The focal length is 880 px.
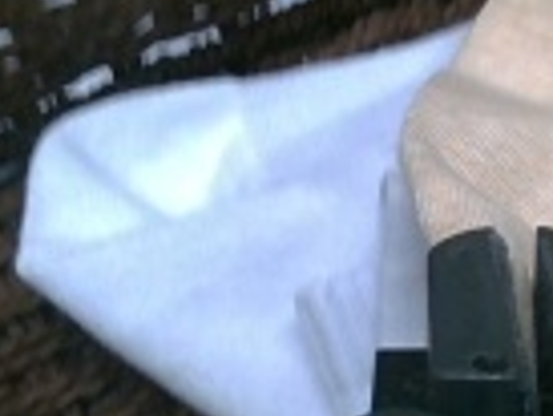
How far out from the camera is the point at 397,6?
8.40 inches

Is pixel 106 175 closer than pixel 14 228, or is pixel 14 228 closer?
pixel 106 175

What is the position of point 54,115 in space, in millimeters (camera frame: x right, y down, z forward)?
(-47, -20, 201)

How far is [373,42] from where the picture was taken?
0.208m

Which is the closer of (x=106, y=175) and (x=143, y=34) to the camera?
(x=106, y=175)

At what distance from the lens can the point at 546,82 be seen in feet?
0.548

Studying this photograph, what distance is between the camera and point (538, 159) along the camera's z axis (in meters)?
0.135

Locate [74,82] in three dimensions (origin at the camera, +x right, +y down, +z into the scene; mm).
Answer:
(-42, -26, 197)

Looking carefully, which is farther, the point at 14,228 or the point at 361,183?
the point at 14,228

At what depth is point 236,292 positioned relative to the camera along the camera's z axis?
6.11 inches

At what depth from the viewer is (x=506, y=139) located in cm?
13.8

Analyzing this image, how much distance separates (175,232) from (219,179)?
16 mm

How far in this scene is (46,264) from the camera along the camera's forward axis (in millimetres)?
163

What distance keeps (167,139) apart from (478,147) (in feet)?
0.226

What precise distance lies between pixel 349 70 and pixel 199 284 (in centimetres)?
6.4

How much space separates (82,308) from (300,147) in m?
0.053

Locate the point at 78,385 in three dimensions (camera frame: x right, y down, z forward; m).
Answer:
(-0.037, 0.034, 0.173)

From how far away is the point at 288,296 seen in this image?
0.500ft

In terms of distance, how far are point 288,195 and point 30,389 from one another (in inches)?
2.42

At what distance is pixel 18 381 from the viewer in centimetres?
17.5

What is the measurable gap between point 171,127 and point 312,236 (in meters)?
0.043
